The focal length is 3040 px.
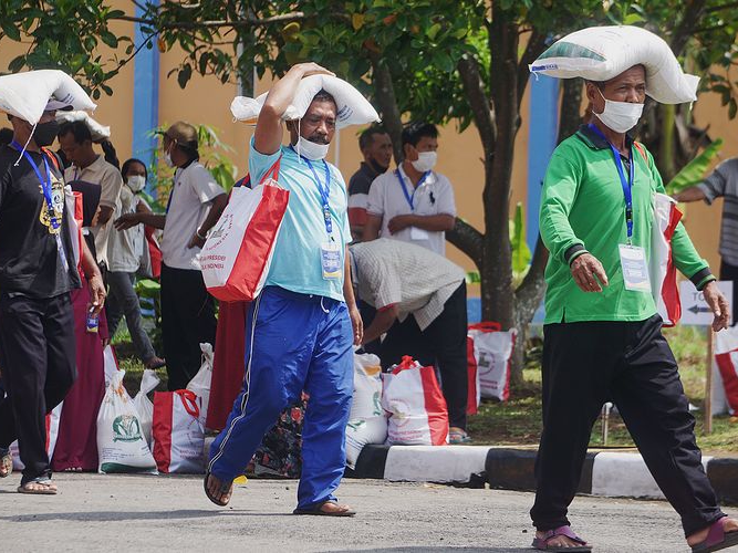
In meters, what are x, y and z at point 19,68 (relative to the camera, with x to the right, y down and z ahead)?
(-2.09, -1.24, 18.14)

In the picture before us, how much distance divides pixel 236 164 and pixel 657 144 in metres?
4.53

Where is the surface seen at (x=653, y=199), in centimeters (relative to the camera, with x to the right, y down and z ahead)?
(104, -28, 1113)

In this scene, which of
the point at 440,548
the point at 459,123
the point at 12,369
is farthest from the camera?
the point at 459,123

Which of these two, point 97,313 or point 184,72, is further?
point 184,72

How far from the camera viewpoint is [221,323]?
1794cm

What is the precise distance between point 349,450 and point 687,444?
22.3 ft

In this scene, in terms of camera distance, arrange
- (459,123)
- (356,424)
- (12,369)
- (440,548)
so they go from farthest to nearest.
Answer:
(459,123), (356,424), (12,369), (440,548)

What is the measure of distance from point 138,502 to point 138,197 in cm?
1081

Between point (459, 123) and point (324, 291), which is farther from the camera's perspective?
point (459, 123)

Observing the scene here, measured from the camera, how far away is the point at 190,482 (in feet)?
53.3

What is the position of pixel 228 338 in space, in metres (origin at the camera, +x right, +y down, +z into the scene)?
(-0.82, 0.37, 17.84)

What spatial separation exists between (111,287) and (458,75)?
4.16 meters

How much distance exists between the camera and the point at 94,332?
1737cm

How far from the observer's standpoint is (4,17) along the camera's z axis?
18232 millimetres

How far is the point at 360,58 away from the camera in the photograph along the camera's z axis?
18750 mm

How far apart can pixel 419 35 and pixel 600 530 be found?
6071 mm

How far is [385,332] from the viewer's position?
18469 millimetres

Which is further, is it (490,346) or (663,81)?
(490,346)

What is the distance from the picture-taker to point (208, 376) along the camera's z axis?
18030 millimetres

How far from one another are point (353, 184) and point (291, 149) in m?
8.79

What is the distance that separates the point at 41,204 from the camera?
1418cm

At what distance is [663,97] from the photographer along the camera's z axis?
11.5m
